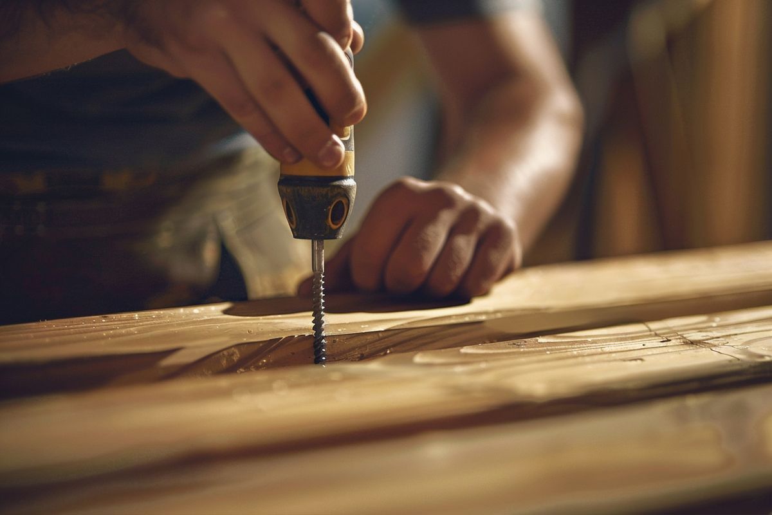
> From this vantage point, how far off is the screwdriver near x=318, y=212 in cm?
50.0 centimeters
> What distance separates the metal shaft of screwdriver near x=319, y=301 from the camera in cm?
51.1 centimeters
> Please compute the straight-line distance between the metal shaft of screwdriver near x=319, y=301 and the screwdriver near x=318, y=212. Answer in cm.
4.8 centimeters
> What's the distance to pixel x=60, y=215 from the camera position in cm?
72.1 centimeters
> What distance separates pixel x=402, y=411 from the camera in cm?
42.8 centimeters
